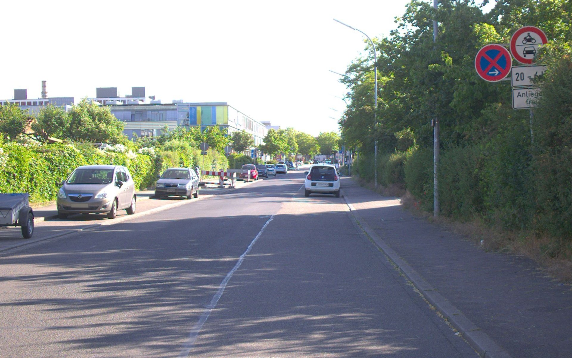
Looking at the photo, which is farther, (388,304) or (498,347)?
(388,304)

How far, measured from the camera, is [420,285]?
12.5 meters

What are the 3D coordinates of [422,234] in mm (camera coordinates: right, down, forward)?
(2715, 1139, 19963)

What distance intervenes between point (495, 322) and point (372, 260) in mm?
5988

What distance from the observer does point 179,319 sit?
32.5ft

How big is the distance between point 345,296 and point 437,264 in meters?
3.27

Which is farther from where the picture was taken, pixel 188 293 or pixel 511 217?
pixel 511 217

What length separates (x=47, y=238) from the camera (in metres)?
20.7

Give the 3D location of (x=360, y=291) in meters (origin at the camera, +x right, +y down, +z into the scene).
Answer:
(0.89, 1.35, 11.88)

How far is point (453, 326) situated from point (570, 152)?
4.51 meters

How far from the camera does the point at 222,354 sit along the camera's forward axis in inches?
318

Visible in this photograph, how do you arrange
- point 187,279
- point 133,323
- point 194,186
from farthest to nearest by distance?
point 194,186 > point 187,279 > point 133,323

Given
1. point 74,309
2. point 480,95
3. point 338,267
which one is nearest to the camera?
point 74,309

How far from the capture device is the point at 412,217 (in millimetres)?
25354

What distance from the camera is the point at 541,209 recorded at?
1549cm

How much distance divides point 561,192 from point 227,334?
20.7 ft

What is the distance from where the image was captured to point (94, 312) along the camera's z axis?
10.3 m

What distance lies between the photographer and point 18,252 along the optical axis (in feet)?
57.4

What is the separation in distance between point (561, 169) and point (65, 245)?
9428 mm

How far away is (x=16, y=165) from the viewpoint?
109ft

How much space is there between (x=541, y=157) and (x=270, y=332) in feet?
24.9

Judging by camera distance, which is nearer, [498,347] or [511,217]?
[498,347]

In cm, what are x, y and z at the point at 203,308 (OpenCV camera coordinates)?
(-83, 136, 1057)
